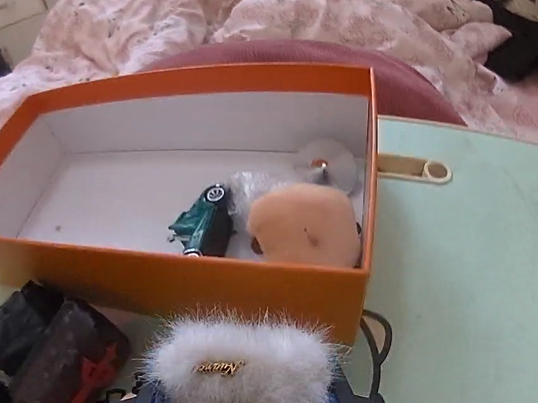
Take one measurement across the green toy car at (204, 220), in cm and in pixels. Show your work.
True size ≈ 3.4 cm
Opposite edges: (175, 220), (233, 220)
Size in the image = 233 − 175 = 58 px
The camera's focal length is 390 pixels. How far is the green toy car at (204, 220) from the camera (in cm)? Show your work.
Distance from the camera = focal length × true size / size in the image = 390 × 3.4 / 58 = 22.9 cm
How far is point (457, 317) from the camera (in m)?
0.177
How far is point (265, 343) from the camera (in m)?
0.105
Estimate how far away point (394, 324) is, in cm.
18.2
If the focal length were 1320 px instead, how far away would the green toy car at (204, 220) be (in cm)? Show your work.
Distance from the camera = focal length × true size / size in the image = 1320 × 3.4 / 58 = 77.4 cm
